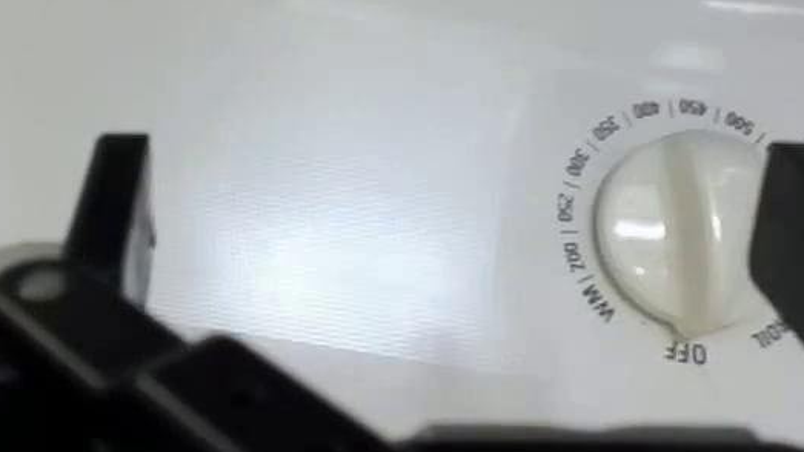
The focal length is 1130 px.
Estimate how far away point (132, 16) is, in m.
0.318
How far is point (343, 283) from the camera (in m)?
0.298
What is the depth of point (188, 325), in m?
0.296
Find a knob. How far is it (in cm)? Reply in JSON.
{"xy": [678, 226], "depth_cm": 29.2}
